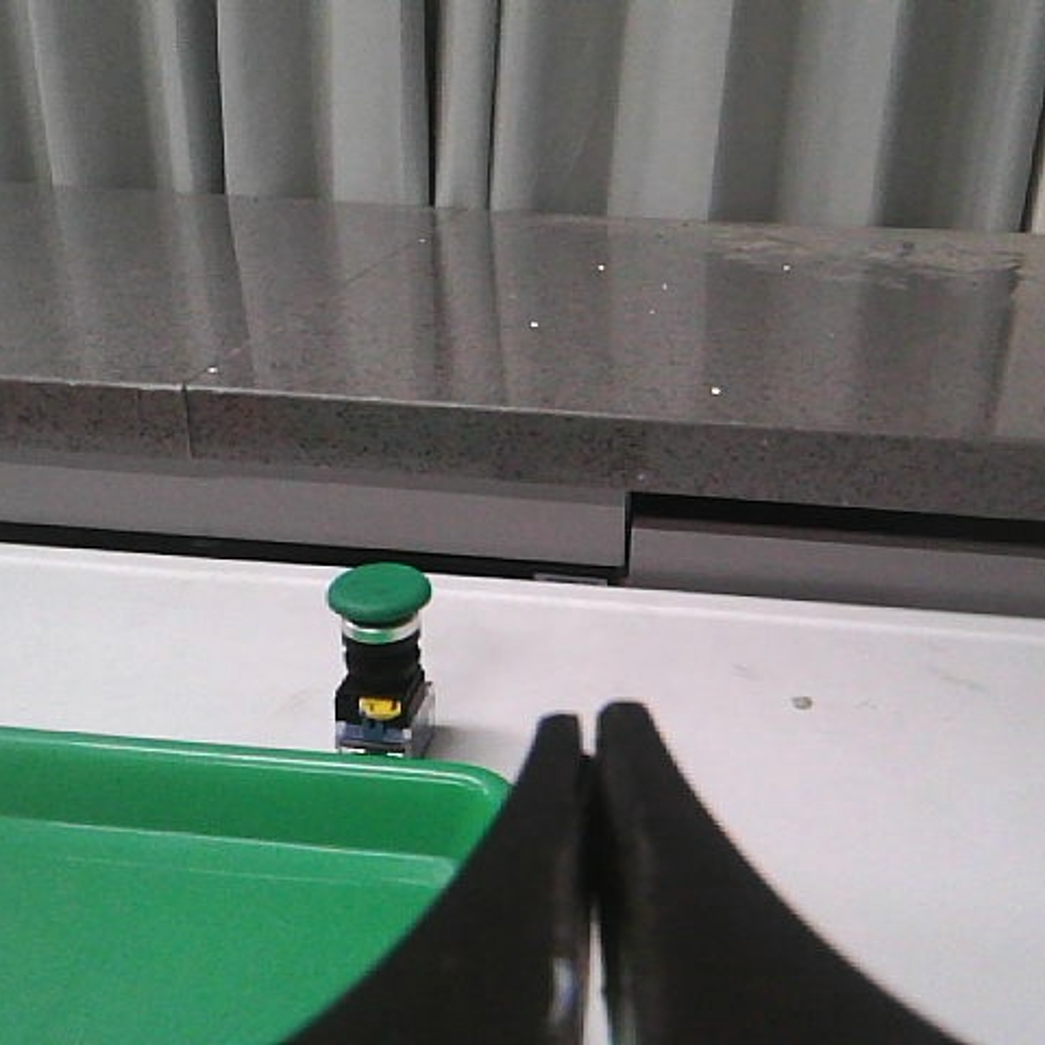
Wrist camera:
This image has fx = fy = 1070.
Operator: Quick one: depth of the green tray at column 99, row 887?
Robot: 35.9 centimeters from the camera.
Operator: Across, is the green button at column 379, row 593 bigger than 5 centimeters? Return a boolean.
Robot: false
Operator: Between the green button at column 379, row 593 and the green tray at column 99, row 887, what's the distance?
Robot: Straight line: 13.2 centimeters.
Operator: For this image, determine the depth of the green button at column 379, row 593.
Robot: Roughly 39.3 centimeters.
